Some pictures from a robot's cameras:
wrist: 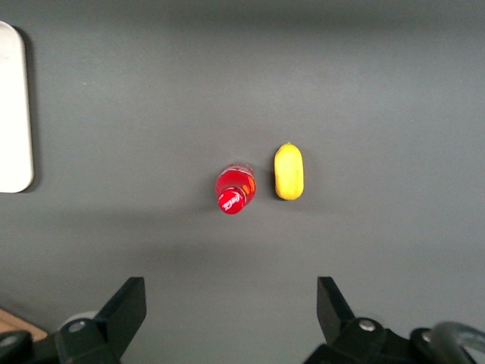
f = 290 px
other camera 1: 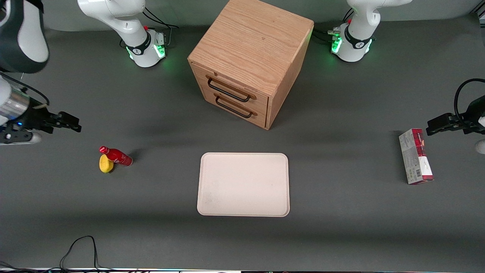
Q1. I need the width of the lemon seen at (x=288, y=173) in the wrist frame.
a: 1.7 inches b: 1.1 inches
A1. a

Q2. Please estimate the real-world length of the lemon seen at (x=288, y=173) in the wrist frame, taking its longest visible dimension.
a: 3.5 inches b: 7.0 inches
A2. a

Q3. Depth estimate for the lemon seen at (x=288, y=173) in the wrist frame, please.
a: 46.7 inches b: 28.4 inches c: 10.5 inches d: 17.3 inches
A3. d

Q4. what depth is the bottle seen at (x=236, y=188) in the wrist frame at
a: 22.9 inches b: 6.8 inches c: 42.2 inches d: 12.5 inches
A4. d

